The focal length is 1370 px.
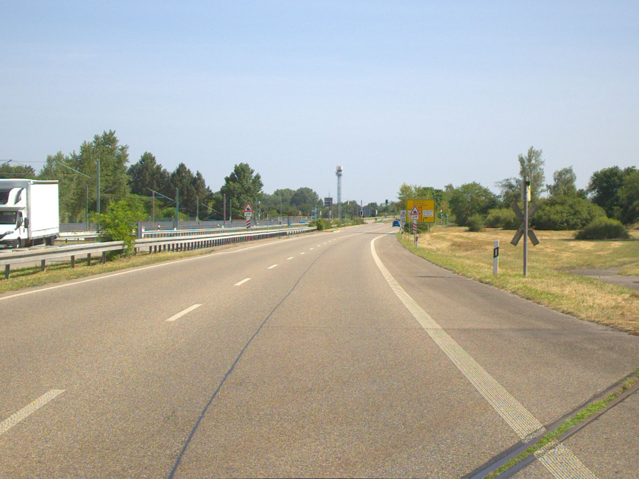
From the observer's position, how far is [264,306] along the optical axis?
2101cm

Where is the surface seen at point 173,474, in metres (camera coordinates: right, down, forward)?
(-0.81, 1.30, 7.60)

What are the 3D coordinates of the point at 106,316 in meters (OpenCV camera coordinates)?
(-2.89, 1.04, 18.58)

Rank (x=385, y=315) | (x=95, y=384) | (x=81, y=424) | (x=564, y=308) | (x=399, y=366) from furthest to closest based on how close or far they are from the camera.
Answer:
1. (x=564, y=308)
2. (x=385, y=315)
3. (x=399, y=366)
4. (x=95, y=384)
5. (x=81, y=424)

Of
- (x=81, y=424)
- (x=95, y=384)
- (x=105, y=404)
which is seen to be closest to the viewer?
(x=81, y=424)

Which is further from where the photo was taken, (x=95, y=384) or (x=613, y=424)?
(x=95, y=384)

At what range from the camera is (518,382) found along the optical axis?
11.8m

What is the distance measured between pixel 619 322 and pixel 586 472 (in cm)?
1081

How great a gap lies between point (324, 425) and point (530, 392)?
2451 millimetres

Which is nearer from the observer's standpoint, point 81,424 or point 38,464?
point 38,464

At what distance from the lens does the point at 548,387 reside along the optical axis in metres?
11.5

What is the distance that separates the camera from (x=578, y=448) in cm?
860

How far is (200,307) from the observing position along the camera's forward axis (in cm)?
2073

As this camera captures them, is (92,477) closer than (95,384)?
Yes

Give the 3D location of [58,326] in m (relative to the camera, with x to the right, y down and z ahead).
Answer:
(-3.25, 1.08, 17.02)

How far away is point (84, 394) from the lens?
423 inches

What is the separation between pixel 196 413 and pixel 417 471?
8.22 feet

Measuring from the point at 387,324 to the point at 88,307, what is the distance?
4975mm

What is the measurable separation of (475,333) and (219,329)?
3103mm

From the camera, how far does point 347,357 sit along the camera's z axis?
13.6 m

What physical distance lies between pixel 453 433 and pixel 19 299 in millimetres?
14416

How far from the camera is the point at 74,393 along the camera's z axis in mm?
10932

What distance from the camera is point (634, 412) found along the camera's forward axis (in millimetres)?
10108
